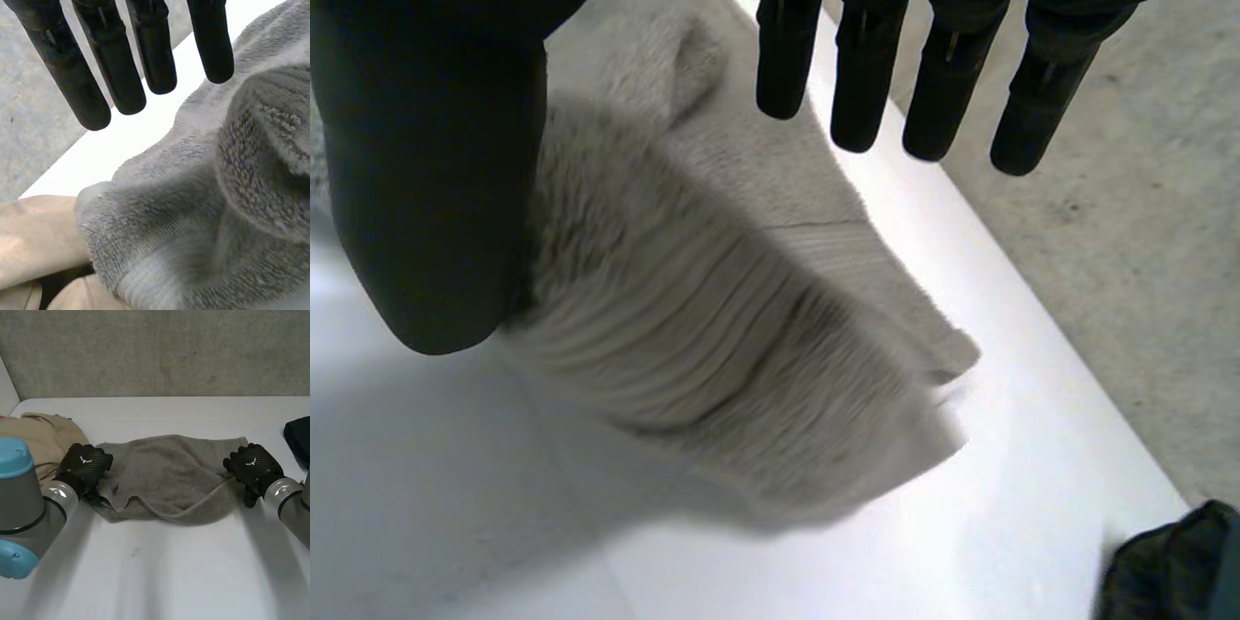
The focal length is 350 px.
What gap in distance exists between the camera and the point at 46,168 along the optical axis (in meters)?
0.645

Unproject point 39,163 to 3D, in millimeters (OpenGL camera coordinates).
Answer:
(-200, -15, -639)

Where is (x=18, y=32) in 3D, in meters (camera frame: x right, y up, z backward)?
(-0.218, 0.197, -0.590)

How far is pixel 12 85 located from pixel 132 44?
0.721ft

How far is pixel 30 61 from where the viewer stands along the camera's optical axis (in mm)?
604

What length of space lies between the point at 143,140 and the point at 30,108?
10.76 inches

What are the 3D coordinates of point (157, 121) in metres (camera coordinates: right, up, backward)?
(0.004, 0.043, -0.451)

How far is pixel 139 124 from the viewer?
0.490 meters

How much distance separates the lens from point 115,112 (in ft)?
2.067

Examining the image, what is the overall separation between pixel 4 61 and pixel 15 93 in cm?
5.3

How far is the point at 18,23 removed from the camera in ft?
1.930

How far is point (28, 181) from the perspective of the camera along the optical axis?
63.8cm

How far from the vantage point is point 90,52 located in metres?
0.632

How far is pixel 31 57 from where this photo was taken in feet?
1.979

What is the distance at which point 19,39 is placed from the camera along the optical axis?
593 millimetres
